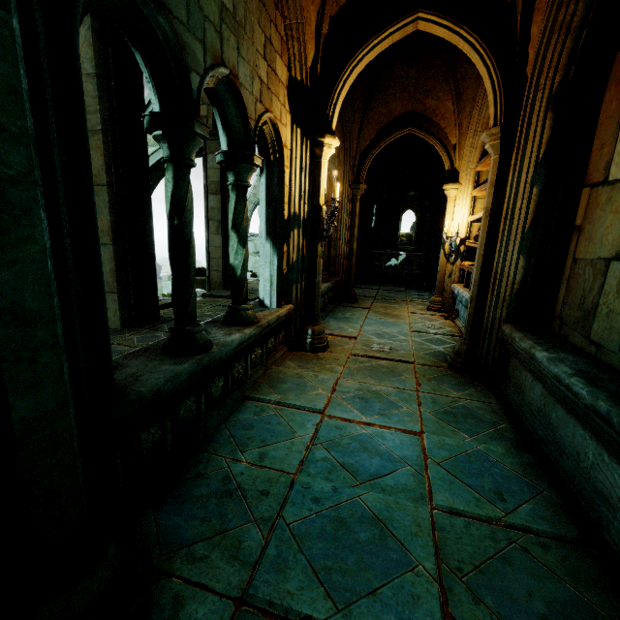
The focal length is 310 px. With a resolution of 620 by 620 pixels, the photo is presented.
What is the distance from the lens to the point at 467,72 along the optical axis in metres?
6.41

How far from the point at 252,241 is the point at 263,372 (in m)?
30.1

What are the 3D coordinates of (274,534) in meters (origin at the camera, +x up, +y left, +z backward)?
(-1.37, 0.22, -1.89)

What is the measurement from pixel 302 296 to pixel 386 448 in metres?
2.62

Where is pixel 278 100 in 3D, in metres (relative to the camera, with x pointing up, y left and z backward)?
(2.55, 0.38, -3.77)

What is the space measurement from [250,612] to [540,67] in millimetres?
5397

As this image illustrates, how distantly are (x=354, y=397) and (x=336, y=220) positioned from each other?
18.2 feet

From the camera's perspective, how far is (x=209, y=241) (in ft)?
31.7

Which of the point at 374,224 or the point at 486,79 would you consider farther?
the point at 374,224

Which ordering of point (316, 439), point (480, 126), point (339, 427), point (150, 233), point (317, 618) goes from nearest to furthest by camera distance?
point (317, 618), point (316, 439), point (339, 427), point (150, 233), point (480, 126)

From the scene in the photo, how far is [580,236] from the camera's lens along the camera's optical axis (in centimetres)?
334

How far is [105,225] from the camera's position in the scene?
17.5ft

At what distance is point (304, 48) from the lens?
3900 mm

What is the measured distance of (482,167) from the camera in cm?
683

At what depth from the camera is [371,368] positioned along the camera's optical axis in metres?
4.51

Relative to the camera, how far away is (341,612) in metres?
1.51

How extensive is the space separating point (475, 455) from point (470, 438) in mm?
310

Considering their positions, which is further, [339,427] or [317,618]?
[339,427]

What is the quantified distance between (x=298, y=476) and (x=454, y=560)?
1.10 meters

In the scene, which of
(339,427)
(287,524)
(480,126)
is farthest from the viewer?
(480,126)

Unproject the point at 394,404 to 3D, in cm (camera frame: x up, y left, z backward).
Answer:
(-108, -97, -354)

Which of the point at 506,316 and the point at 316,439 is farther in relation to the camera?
the point at 506,316

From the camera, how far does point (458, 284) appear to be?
7691 mm
